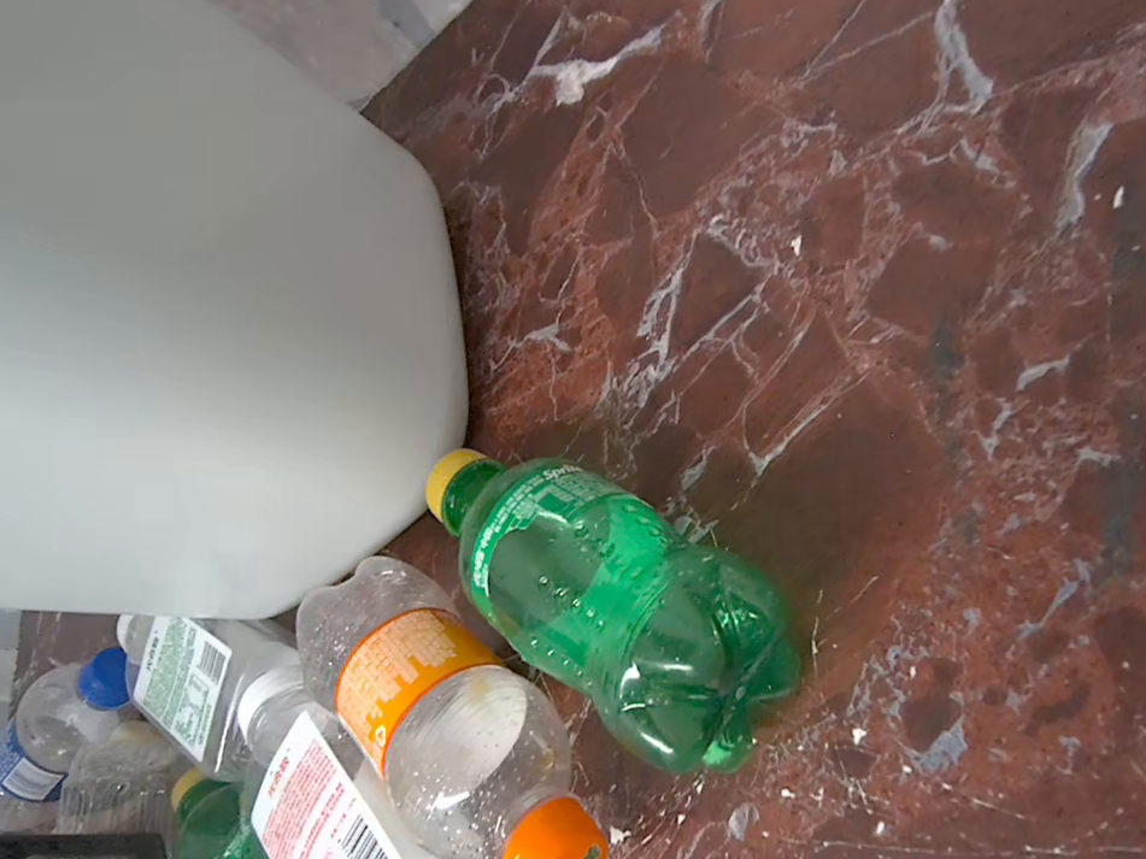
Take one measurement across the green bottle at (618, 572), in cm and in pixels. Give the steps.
Physical size ≈ 5.6 cm
Endpoints: (549, 674), (658, 515)
Apparent size = √((658 − 549)² + (674 − 515)²) = 193 px
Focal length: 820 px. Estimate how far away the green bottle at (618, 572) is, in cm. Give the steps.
Distance from the camera = focal length × physical size / apparent size = 820 × 5.6 / 193 = 23.8 cm
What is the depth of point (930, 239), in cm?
25.7
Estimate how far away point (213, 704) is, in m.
0.390
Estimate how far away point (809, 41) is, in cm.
30.1
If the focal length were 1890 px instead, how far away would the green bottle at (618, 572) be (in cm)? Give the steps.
Distance from the camera = focal length × physical size / apparent size = 1890 × 5.6 / 193 = 54.8 cm
